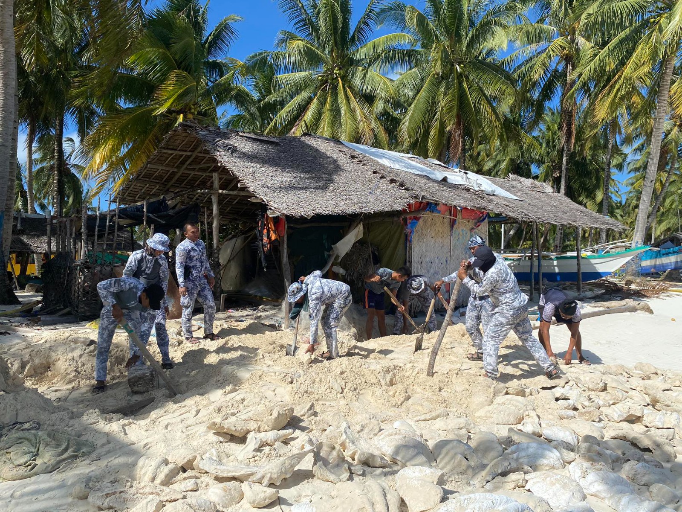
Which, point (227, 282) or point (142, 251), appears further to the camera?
point (227, 282)

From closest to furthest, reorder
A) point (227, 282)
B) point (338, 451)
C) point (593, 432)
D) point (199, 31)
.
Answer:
point (338, 451) < point (593, 432) < point (227, 282) < point (199, 31)

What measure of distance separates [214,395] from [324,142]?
8801mm

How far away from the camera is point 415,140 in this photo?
1792cm

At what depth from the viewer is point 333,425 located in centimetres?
395

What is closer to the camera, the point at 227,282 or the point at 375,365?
the point at 375,365

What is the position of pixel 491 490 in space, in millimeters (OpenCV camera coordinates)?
(1015, 1580, 3176)

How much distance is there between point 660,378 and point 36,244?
65.7ft

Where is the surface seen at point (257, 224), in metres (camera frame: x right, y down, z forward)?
(-2.07, -0.77, 11.66)

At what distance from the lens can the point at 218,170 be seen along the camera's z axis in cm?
1013

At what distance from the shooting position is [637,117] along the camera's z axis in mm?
18406

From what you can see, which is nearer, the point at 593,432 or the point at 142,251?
the point at 593,432

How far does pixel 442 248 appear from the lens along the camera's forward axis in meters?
10.4

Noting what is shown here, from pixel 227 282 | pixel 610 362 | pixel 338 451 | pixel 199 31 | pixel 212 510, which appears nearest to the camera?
pixel 212 510

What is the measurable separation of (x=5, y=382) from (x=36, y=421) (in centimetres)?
92

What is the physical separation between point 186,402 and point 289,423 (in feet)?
3.65

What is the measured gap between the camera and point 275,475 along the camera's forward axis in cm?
303

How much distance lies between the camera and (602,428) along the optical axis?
4.25 m

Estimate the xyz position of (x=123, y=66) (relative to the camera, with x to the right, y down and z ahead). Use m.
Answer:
(-5.15, -4.49, 11.17)

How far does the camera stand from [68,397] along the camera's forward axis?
477 cm

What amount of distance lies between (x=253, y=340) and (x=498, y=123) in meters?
13.1

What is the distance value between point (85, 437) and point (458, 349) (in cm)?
474

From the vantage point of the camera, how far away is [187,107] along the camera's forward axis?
13539 mm
